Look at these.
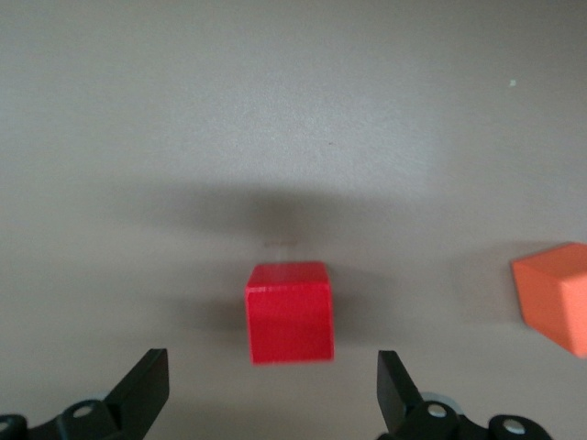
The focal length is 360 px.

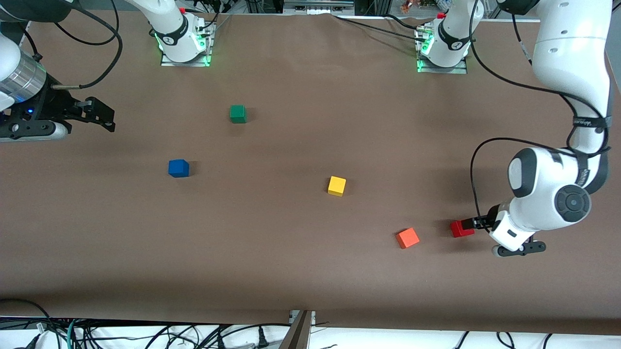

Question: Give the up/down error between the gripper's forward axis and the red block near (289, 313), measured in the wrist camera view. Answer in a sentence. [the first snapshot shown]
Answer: Go 0.5 cm up.

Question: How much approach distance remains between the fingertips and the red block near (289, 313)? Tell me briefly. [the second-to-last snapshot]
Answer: 4.7 cm more.

